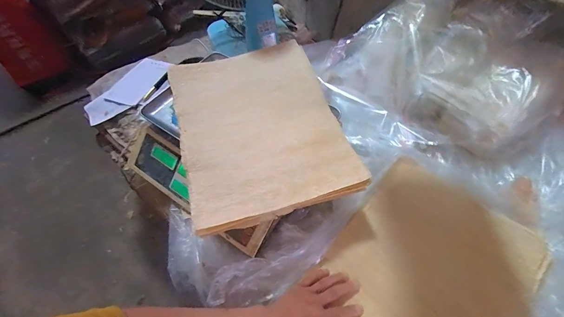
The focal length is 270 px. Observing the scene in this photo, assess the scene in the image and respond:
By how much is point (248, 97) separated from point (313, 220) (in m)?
0.268

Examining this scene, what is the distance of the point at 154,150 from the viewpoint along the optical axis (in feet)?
1.807

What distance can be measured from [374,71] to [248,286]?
22.90 inches

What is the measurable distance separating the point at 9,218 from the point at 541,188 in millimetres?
1642

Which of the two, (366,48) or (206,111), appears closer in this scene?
(206,111)

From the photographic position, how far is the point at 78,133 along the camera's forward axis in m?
1.359

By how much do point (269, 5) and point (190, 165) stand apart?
0.447 m

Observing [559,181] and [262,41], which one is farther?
[262,41]

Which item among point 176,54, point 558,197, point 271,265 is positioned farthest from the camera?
point 176,54

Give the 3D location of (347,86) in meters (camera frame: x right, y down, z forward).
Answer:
(0.180, -0.196, 0.749)

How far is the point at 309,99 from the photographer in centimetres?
53.5

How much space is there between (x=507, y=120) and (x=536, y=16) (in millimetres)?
326

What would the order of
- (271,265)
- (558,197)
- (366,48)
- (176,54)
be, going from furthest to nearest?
(176,54) > (366,48) > (558,197) > (271,265)

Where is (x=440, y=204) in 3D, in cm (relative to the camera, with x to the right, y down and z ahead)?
(31.0, 8.9, 53.5)

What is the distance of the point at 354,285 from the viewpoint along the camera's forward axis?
0.459 meters

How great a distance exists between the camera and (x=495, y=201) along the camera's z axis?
546mm

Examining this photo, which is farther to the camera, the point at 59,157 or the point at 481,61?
the point at 59,157

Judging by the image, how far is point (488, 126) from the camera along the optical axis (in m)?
0.547

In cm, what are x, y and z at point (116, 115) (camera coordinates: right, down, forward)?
(-41.9, -11.0, 69.6)

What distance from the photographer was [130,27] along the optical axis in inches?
52.91

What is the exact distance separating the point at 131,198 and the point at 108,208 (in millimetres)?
93

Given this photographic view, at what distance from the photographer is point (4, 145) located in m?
1.289

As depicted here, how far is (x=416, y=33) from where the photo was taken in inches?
26.08
